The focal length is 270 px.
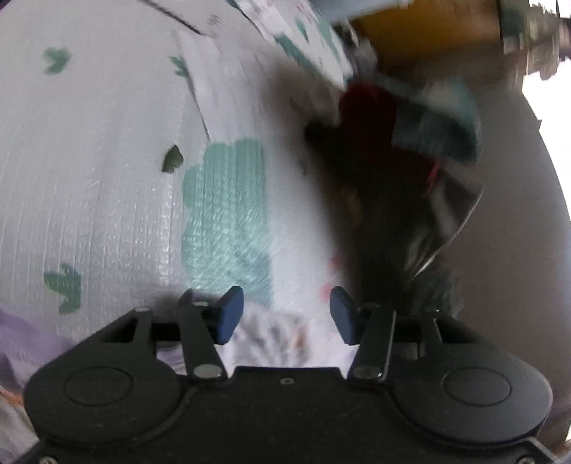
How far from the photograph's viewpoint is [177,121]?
18.0 centimetres

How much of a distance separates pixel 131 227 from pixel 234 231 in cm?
8.8

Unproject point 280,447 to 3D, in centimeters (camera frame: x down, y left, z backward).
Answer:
(4.1, 0.1, -3.9)

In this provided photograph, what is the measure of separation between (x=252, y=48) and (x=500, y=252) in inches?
56.53

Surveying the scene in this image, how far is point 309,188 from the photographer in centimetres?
33.7

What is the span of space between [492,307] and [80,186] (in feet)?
5.108

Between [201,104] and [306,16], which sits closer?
[201,104]

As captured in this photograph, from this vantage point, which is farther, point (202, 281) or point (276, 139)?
point (276, 139)

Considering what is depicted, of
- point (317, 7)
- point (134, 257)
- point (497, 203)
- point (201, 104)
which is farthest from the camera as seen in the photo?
point (497, 203)

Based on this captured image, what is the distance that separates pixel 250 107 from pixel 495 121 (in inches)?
63.15

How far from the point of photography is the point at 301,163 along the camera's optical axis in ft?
1.082

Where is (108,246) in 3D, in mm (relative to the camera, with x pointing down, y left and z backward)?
(8, 96, -124)

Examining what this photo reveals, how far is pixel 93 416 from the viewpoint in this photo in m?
0.036

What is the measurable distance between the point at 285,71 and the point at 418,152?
0.228 metres

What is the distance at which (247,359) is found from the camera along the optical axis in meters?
0.184

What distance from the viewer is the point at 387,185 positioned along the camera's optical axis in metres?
0.363

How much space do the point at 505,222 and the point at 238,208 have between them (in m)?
1.466

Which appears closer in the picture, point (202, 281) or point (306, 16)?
point (202, 281)

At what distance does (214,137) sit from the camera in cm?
21.2

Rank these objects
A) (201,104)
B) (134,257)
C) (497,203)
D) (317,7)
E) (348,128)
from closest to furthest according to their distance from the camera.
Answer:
(134,257), (201,104), (348,128), (317,7), (497,203)

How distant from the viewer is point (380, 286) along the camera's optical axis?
40.7cm

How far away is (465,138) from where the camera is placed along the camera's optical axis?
313 millimetres

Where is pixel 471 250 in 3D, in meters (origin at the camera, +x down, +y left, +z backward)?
(0.095, -0.970, -1.164)
